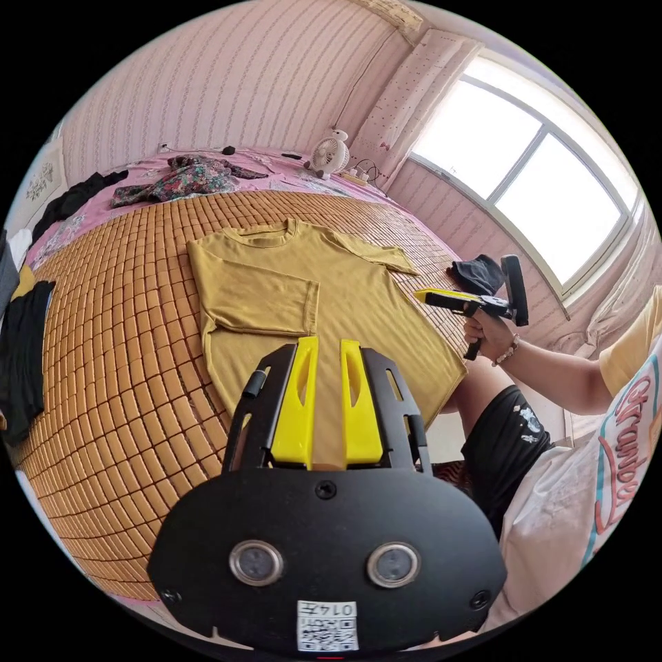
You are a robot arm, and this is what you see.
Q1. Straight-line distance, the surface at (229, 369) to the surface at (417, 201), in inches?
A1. Looks like 79.8 in.

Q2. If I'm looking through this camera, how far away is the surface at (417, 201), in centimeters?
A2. 147.4 cm or so.

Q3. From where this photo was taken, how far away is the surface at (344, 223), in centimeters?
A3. Its depth is about 63.5 cm.

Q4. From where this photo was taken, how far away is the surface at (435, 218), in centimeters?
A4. It's about 143.9 cm away.

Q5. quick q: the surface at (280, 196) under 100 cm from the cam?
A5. yes

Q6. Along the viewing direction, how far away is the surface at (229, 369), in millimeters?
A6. Estimated at 246 mm.

